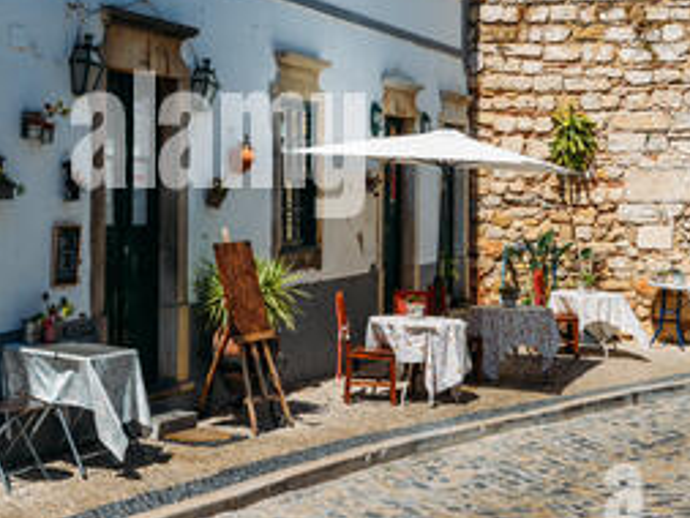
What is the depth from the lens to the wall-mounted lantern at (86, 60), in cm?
743.0
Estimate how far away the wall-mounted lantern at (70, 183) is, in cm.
735.9
